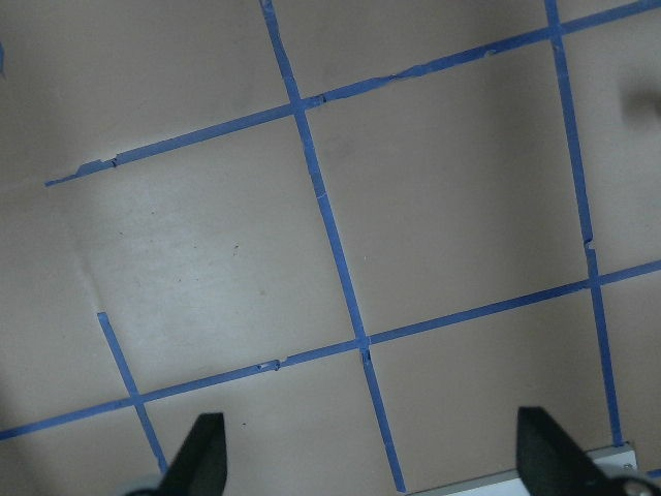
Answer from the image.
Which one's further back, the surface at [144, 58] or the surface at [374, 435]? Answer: surface at [374, 435]
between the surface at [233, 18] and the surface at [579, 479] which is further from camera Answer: surface at [233, 18]
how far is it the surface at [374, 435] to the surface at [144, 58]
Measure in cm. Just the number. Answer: 44.5
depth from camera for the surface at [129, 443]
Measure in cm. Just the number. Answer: 52.7
